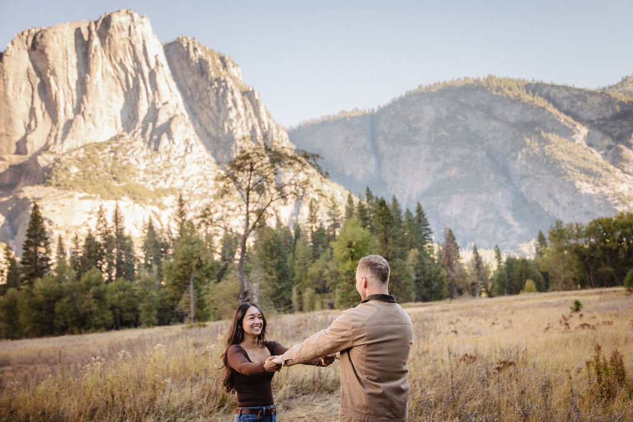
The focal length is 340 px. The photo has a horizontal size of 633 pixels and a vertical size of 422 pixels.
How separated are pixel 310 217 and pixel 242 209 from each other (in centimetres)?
5572

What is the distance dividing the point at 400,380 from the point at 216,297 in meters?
30.7

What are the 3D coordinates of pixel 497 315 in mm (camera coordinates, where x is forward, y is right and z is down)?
(18797, 10054, 5789)

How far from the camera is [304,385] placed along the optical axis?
645 cm

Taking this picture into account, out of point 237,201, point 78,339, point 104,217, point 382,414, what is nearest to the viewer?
point 382,414

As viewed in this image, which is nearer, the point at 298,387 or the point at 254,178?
the point at 298,387

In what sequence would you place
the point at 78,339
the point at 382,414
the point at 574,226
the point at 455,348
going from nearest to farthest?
the point at 382,414
the point at 455,348
the point at 78,339
the point at 574,226

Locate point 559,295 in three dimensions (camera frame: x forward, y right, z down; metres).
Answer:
(33.03, 23.69, 8.25)

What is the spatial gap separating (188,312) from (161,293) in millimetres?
11713

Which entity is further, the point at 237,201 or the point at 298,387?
the point at 237,201

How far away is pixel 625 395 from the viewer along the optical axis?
4859mm

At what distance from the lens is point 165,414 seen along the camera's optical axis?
214 inches

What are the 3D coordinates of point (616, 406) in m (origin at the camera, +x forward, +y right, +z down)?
(4.62, 4.09, 2.67)

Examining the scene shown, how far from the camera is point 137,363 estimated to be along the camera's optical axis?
782 cm

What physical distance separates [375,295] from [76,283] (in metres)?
52.0

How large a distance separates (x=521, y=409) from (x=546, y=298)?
32.8m

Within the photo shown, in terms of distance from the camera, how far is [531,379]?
224 inches

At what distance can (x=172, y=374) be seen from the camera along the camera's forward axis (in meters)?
7.01

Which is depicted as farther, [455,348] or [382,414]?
[455,348]

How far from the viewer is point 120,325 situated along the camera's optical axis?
49938mm

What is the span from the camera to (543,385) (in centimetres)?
533

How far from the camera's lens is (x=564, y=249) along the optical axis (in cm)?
5369

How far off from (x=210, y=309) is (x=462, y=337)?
39449mm
